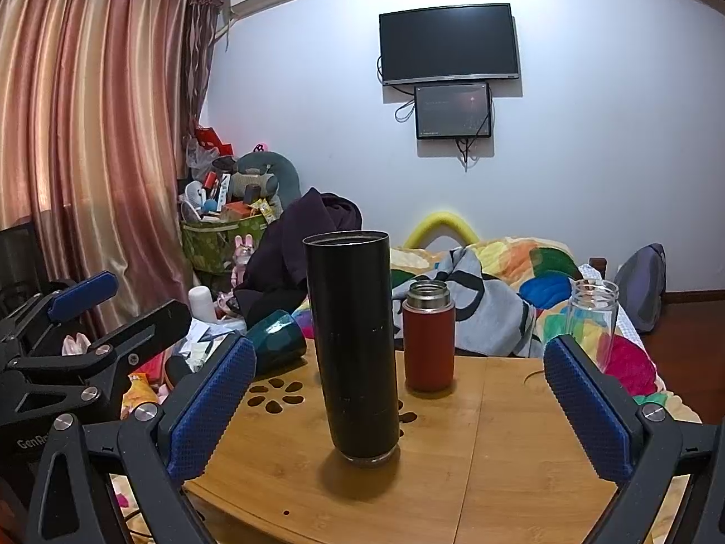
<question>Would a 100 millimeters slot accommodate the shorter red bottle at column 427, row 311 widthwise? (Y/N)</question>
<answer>Y</answer>
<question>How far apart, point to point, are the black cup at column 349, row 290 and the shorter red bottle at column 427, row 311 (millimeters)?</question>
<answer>158 millimeters</answer>
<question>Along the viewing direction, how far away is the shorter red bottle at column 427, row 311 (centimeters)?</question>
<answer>36.9 centimeters</answer>
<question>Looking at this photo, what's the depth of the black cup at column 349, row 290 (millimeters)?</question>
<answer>230 millimeters</answer>
